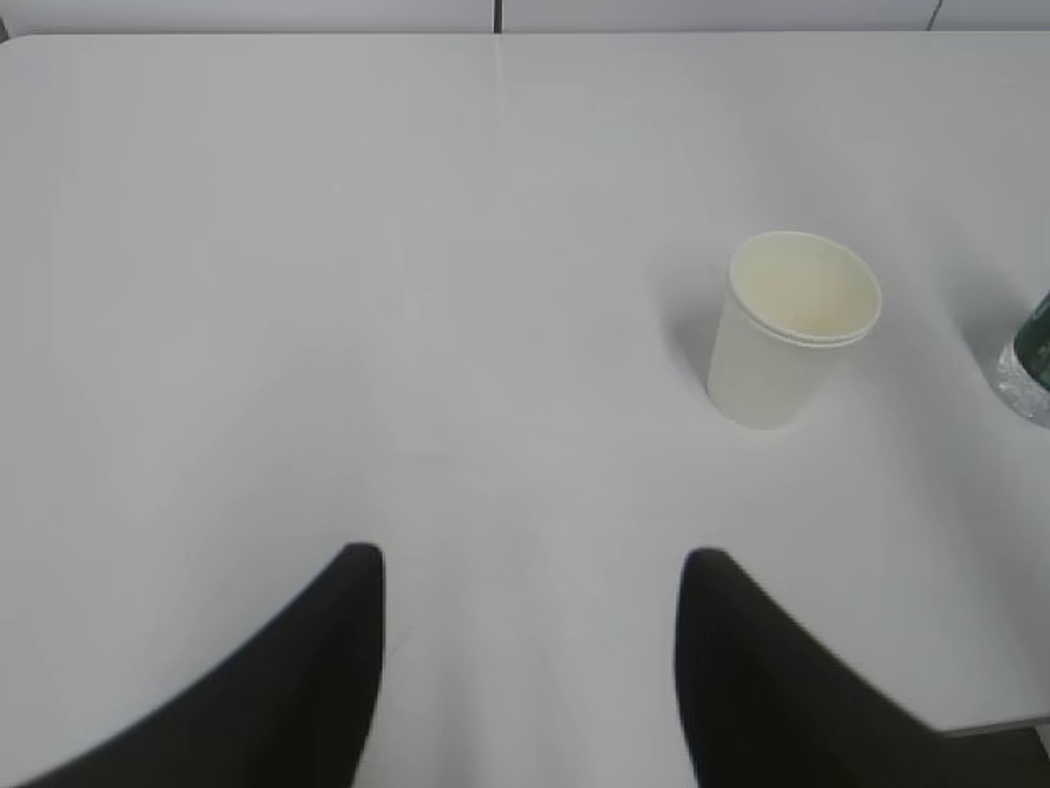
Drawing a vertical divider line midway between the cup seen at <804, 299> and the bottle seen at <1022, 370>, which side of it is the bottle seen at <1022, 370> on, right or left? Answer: right
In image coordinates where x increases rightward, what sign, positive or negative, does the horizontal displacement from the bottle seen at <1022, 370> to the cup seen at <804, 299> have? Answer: negative
